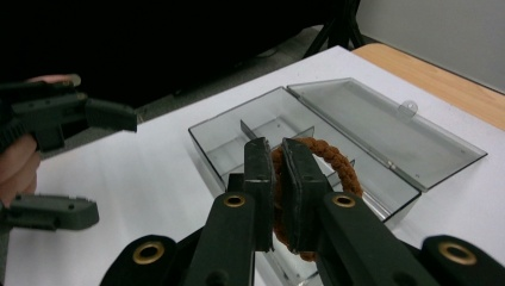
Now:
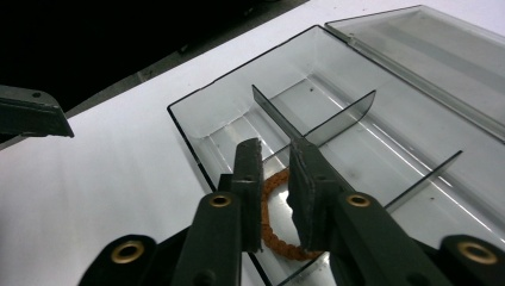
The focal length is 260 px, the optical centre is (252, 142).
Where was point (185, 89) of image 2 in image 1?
[193, 121]
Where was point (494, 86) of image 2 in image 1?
[383, 129]
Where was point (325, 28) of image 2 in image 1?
[286, 89]
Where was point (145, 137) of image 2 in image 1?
[165, 151]
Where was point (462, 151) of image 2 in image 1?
[354, 160]
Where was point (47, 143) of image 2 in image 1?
[90, 150]
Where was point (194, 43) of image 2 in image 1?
[187, 87]
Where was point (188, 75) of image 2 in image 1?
[196, 112]
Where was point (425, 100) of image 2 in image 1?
[336, 132]
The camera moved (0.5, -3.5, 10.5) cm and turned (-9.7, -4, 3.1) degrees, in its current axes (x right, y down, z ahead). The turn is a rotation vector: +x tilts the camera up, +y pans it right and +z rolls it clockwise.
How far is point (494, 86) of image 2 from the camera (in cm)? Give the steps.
Match in image 1: (383, 129)
Lens distortion: small
Without the rotation = (383, 129) rotated by (9.7, 4, -3.1) degrees = (408, 74)
Disparity in x = 408 - 494 = -86 px
Pixels from centre = 408 - 252 = 156 px
Depth = (focal length * move right - pixels from centre * move ahead) / disparity = (260 * 0.5 - 156 * 10.5) / (-86) = (130 - 1638) / (-86) = -1508 / (-86) = 17.5 cm
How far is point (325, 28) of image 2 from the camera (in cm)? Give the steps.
Match in image 1: (286, 89)
Lens distortion: small
Without the rotation = (286, 89) rotated by (9.7, 4, -3.1) degrees = (303, 38)
Disparity in x = 303 - 325 = -22 px
Pixels from centre = 303 - 252 = 51 px
Depth = (focal length * move right - pixels from centre * move ahead) / disparity = (260 * 0.5 - 51 * 10.5) / (-22) = (130 - 535.5) / (-22) = -405.5 / (-22) = 18.4 cm
